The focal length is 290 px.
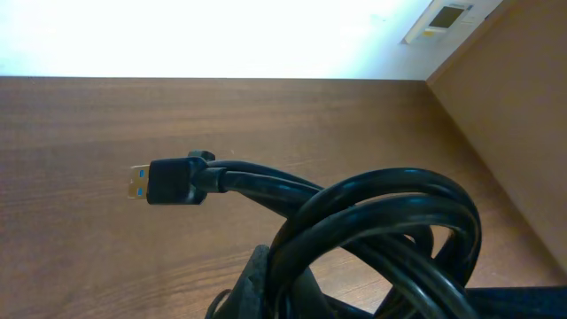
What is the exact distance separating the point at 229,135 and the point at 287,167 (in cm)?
13.1

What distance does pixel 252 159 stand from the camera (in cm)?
55.7

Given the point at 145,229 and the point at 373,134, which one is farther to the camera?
the point at 373,134

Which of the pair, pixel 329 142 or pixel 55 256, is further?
pixel 329 142

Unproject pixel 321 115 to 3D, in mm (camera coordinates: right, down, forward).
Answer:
(88, -106, 690)

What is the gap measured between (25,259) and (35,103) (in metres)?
0.26

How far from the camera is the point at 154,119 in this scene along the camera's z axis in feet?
1.74

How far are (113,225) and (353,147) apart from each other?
49.5 centimetres

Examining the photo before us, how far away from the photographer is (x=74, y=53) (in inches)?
19.20

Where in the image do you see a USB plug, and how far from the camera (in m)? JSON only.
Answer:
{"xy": [166, 181], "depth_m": 0.111}

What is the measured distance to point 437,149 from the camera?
77.5 centimetres

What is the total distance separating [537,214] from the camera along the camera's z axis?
72.6cm

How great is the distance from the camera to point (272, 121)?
62.7cm

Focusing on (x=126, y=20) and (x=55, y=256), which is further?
(x=126, y=20)

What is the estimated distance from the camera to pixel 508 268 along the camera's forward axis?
0.63 meters

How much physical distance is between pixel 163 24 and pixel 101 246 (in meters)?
0.37

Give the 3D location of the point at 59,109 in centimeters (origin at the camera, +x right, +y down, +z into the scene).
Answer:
(-37.9, -8.5, 48.1)

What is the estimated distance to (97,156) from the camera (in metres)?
0.46
